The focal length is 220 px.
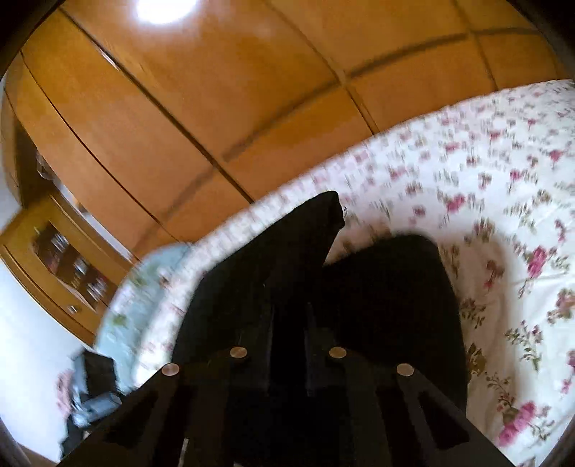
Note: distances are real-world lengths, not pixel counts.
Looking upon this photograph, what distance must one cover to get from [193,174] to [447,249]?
0.619 metres

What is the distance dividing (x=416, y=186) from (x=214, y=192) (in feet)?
1.753

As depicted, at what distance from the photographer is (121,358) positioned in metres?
0.443

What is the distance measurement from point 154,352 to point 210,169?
1.627ft

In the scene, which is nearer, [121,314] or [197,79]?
[197,79]

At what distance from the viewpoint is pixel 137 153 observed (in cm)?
52.1

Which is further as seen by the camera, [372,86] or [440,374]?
[372,86]

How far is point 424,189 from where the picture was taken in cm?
22.5

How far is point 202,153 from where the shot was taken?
0.518 meters

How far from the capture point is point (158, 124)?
453 millimetres

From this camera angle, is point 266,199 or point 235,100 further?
point 266,199

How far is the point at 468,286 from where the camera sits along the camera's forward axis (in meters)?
0.133

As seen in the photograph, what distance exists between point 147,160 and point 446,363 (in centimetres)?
76.7

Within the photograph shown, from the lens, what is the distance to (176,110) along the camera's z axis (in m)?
0.425

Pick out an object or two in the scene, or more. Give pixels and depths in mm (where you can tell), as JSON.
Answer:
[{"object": "wooden wardrobe wall", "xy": [251, 90], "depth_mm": 387}, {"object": "light blue pillow", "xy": [143, 298], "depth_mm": 583}, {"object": "pants", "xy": [377, 287]}]

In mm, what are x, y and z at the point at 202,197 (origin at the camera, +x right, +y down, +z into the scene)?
(-256, -154, 624)

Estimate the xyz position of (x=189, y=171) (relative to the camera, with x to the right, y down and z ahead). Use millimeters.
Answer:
(-278, -220, 560)

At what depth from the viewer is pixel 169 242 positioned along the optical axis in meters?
0.803
